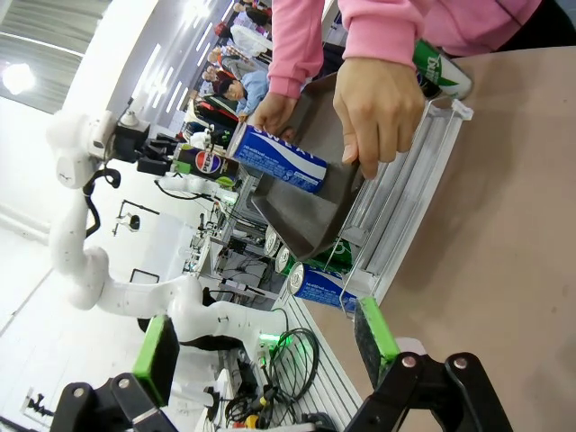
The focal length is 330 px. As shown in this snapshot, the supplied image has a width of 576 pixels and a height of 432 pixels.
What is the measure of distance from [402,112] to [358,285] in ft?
0.940

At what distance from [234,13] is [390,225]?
611.5 centimetres

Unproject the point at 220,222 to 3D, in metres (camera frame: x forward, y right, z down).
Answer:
(3.239, -0.695, -0.018)

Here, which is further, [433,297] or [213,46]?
[213,46]

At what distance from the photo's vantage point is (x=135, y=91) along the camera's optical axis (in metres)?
4.550

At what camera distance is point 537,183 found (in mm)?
301

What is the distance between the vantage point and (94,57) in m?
3.575

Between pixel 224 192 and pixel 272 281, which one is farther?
pixel 272 281

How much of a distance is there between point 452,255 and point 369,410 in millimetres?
377

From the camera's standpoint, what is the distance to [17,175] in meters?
3.300

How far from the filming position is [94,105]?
380.5cm

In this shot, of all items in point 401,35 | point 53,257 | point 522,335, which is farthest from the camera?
point 53,257

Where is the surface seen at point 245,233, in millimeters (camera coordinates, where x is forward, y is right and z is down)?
(3348, -452, 93)

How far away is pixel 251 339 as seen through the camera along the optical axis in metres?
1.023

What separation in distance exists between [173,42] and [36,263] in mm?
4320

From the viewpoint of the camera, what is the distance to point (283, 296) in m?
1.188

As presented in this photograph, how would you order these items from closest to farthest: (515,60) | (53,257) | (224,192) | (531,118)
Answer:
1. (531,118)
2. (515,60)
3. (53,257)
4. (224,192)

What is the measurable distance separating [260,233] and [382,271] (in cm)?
284.1

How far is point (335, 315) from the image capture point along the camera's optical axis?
601 millimetres

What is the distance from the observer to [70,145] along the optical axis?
1.814 feet

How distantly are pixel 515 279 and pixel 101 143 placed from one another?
694 millimetres

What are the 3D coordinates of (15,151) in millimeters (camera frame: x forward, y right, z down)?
(3247, -3757, -1003)

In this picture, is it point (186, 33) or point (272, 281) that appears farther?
point (186, 33)
